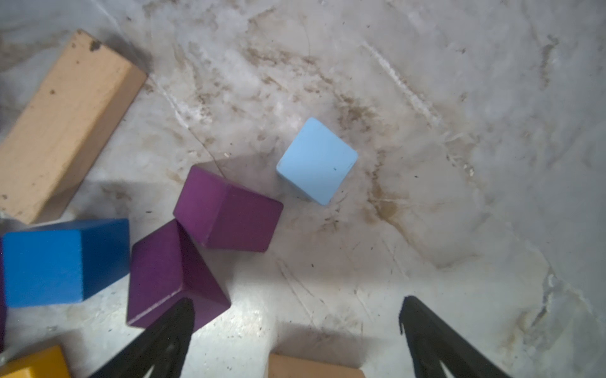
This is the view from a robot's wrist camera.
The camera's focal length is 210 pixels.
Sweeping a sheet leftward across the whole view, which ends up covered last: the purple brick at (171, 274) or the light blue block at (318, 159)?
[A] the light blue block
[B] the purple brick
B
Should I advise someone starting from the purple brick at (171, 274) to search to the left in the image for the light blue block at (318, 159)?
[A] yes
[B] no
B
